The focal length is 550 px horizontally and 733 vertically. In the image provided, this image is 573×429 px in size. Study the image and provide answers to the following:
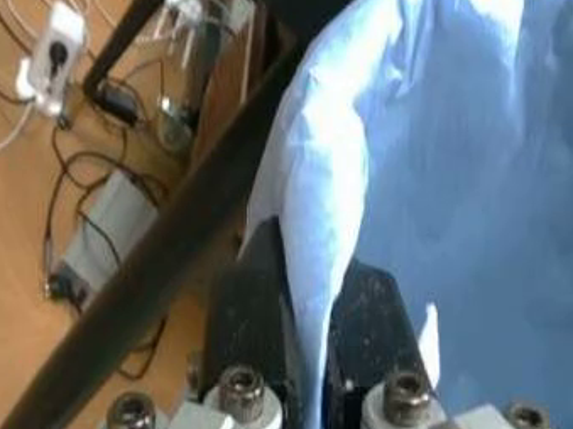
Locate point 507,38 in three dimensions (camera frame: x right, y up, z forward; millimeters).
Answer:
(68, 40, 173)

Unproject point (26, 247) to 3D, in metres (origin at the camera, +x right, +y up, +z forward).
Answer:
(-0.493, -0.047, 0.996)

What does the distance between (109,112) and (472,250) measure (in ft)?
4.102

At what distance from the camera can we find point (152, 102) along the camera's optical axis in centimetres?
147.4

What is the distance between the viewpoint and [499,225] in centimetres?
21.2

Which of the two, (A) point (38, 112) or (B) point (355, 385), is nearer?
(B) point (355, 385)

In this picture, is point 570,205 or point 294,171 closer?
point 294,171

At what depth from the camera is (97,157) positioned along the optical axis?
48.65 inches

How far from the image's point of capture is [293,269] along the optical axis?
108 millimetres

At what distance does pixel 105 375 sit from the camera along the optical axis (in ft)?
1.506

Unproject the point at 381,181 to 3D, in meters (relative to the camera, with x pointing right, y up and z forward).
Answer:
(0.032, 0.008, 0.186)

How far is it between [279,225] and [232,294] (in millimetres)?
21

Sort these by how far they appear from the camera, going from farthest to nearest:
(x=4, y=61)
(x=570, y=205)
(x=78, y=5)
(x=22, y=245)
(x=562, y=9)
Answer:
(x=78, y=5)
(x=4, y=61)
(x=22, y=245)
(x=570, y=205)
(x=562, y=9)

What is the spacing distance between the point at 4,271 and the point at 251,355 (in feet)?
3.226

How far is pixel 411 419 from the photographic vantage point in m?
0.085

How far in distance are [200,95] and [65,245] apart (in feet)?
1.854

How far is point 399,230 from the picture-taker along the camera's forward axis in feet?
0.667

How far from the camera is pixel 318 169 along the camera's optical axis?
110 mm

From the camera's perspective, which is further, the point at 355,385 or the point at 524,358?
the point at 524,358

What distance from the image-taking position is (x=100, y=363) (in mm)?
451

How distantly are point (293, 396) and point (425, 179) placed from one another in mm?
116

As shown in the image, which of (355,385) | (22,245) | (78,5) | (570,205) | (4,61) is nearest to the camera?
(355,385)
